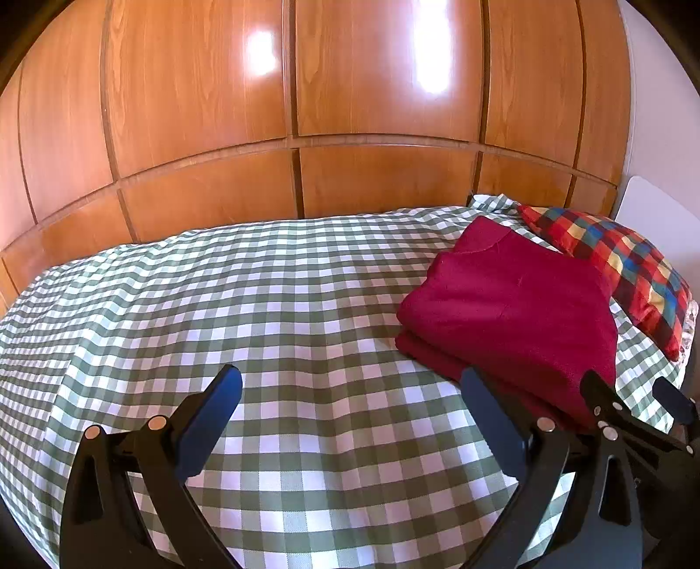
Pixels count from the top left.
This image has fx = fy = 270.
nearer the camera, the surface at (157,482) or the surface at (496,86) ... The surface at (157,482).
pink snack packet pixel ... Not in this picture.
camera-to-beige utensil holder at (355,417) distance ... Not in view.
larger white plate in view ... Nope.
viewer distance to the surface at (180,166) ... 16 inches.
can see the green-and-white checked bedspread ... Yep.
